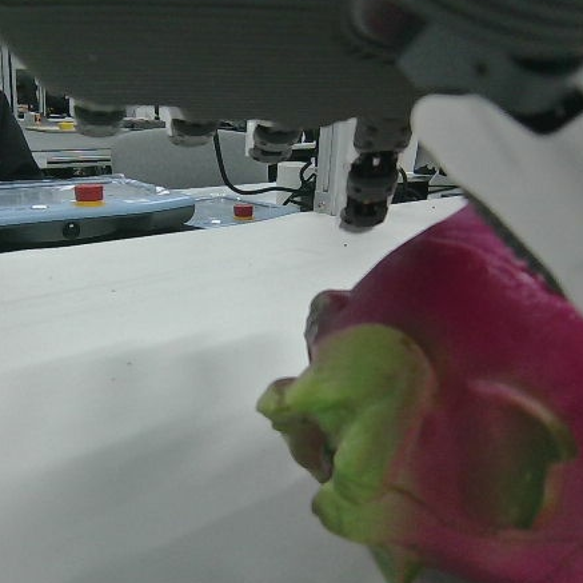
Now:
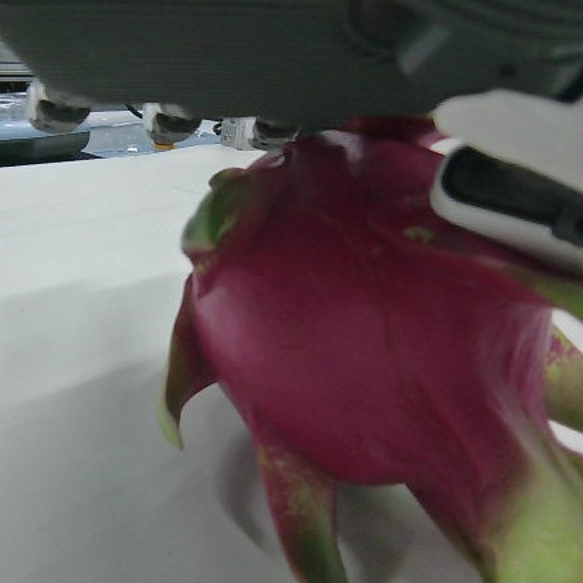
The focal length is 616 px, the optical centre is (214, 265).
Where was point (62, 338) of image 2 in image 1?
[281, 371]
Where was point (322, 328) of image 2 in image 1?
out of view
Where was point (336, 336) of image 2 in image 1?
out of view
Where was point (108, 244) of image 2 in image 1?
[269, 297]
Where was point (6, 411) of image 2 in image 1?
hidden
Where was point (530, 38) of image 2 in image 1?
on the gripper
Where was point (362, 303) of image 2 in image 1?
out of view
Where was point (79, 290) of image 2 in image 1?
[268, 334]
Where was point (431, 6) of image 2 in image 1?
on the gripper
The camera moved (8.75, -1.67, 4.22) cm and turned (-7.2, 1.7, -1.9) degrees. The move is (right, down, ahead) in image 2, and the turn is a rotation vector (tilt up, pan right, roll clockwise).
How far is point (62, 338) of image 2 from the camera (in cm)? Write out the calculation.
In image 1: (281, 371)
Lens distortion: small
Without the rotation = (281, 371) rotated by (7.2, -1.7, 1.9) degrees = (260, 294)
Shift in x = 260 - 62 = 198 px
Pixels from centre = 260 - 214 = 46 px
Depth = (focal length × move right - pixels from centre × move ahead) / shift = (616 × 8.75 - 46 × 4.22) / 198 = (5390 - 194.12) / 198 = 5195.88 / 198 = 26.2 cm
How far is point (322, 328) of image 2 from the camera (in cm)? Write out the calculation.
In image 1: out of view, so can't triangulate
Estimated depth ≈ 12.0 cm
